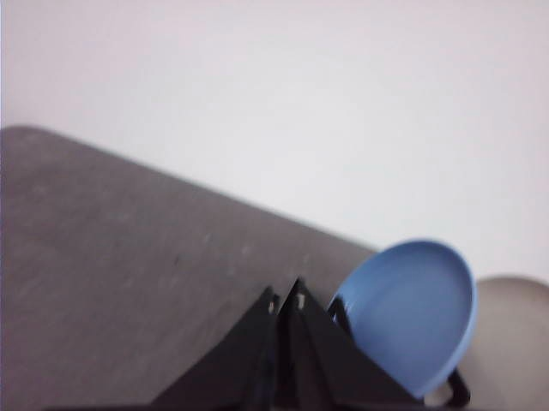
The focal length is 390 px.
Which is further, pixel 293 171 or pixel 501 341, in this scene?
pixel 293 171

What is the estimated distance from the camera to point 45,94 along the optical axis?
707mm

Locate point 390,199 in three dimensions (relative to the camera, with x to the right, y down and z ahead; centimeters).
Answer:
(21.5, -1.0, 79.8)

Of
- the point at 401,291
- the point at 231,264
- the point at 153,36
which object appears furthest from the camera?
the point at 153,36

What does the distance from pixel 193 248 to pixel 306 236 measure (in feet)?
0.870

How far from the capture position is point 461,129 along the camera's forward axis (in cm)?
73.8

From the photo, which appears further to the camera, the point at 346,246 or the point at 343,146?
the point at 346,246

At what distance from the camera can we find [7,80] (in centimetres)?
69.4

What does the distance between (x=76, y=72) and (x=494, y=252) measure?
0.904 metres

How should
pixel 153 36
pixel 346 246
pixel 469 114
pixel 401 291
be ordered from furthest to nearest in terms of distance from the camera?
pixel 346 246 → pixel 469 114 → pixel 153 36 → pixel 401 291

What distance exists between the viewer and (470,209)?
80.7cm

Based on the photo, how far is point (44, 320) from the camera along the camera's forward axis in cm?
36.5

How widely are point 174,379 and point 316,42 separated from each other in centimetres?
56.2

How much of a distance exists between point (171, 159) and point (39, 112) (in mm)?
249

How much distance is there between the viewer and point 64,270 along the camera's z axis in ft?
1.418

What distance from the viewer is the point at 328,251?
75.0 cm

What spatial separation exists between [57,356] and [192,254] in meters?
0.234

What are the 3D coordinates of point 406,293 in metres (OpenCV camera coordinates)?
(0.136, 0.100, 0.442)

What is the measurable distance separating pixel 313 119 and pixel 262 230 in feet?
0.751

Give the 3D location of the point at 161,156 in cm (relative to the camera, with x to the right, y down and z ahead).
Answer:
(-24.1, -9.5, 75.8)

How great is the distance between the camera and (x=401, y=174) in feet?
2.539

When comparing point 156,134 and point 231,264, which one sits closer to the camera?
point 231,264

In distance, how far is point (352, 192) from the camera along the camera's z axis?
2.600 ft
